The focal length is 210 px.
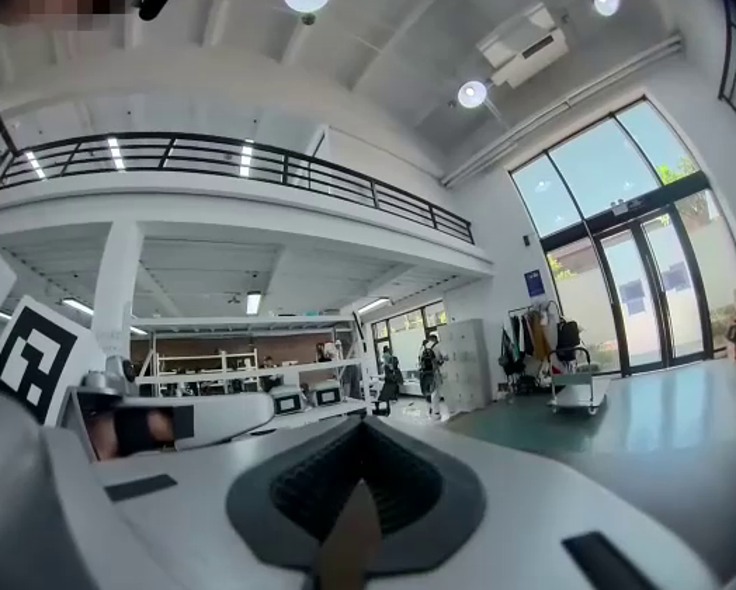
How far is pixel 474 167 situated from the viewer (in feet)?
13.397

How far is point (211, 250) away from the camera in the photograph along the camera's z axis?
2256 millimetres

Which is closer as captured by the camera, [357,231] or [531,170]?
[357,231]

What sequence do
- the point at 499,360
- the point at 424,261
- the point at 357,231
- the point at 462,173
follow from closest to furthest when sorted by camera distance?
the point at 357,231
the point at 424,261
the point at 499,360
the point at 462,173

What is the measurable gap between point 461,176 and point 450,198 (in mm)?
585

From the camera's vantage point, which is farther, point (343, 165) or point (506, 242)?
point (506, 242)

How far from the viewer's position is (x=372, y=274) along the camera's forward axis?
13.034 ft

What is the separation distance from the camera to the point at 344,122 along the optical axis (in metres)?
3.304

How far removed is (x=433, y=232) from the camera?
3.034 metres

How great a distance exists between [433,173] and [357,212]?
132.48 inches

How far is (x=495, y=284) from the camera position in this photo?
4.018 metres

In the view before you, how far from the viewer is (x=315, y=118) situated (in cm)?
306.6

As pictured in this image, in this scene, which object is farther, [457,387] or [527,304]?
[457,387]

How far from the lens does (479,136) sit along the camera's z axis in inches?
158.71

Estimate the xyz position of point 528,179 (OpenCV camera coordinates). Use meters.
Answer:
(3.381, -2.479, 3.555)

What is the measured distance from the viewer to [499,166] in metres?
3.897

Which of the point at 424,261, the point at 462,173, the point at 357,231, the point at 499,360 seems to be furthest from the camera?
the point at 462,173

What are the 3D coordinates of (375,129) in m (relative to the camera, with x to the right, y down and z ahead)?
(0.168, -3.331, 3.681)

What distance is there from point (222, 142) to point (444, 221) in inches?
156.77

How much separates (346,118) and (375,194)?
6.450 feet

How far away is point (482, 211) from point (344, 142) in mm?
3220

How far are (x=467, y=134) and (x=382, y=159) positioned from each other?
2.636 metres

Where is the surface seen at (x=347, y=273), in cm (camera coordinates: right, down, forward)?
(-35.9, -38.8, 371.9)
